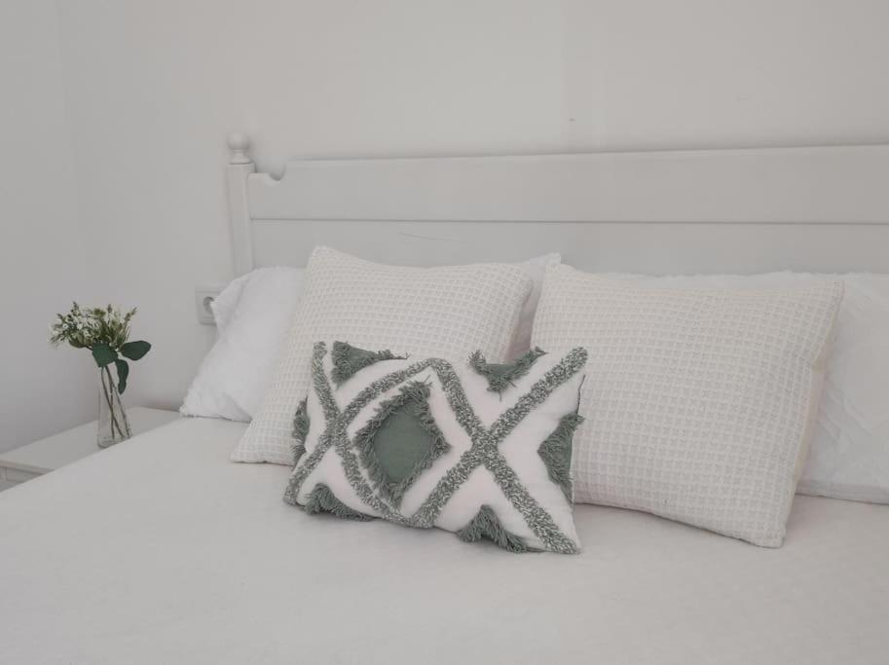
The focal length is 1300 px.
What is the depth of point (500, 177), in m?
2.722
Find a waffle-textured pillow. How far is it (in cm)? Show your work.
Location: (693, 394)
Edges: (541, 298), (801, 464)
Span in the image = sqrt((801 - 541)^2 + (464 - 298)^2) = 308 px
Physical span ≈ 51.9 cm
Depth = focal length * physical span / span in the image = 1300 * 51.9 / 308 = 219.1 cm
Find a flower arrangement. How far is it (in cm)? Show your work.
Location: (105, 355)
Edges: (91, 308), (125, 438)
Span in the image = sqrt((125 - 91)^2 + (438 - 308)^2) = 134 px
Physical span ≈ 29.4 cm
Depth = focal length * physical span / span in the image = 1300 * 29.4 / 134 = 285.2 cm
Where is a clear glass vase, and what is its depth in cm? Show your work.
Location: (110, 413)
Edges: (105, 367), (114, 443)
Span in the image = sqrt((114 - 105)^2 + (443 - 367)^2) = 77 px
Physical span ≈ 16.9 cm
Depth = focal length * physical span / span in the image = 1300 * 16.9 / 77 = 285.3 cm
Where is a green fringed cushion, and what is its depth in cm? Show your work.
Location: (442, 444)
Edges: (293, 426), (568, 459)
Span in the image = sqrt((568 - 293)^2 + (459 - 426)^2) = 277 px
Physical span ≈ 45.9 cm
Depth = focal length * physical span / span in the image = 1300 * 45.9 / 277 = 215.4 cm
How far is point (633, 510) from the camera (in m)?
2.237
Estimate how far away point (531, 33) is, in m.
2.684
